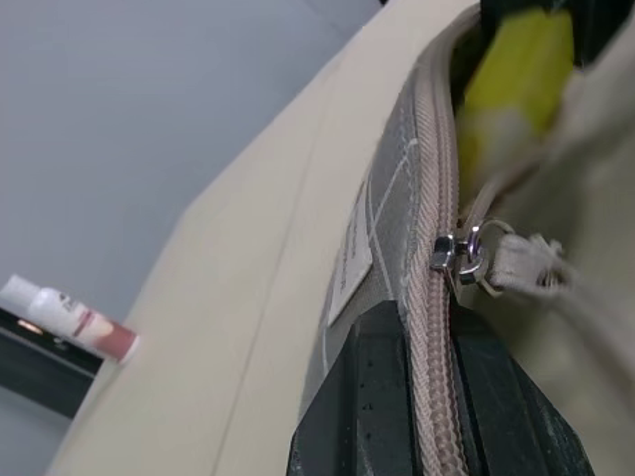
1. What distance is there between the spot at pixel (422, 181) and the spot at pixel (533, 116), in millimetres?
roughly 53 millimetres
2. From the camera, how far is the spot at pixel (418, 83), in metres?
roughly 0.118 metres
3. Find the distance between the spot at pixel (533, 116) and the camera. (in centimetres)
roughly 13.2 centimetres
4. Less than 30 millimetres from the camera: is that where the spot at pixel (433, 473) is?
no
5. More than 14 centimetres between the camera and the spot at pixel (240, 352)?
yes
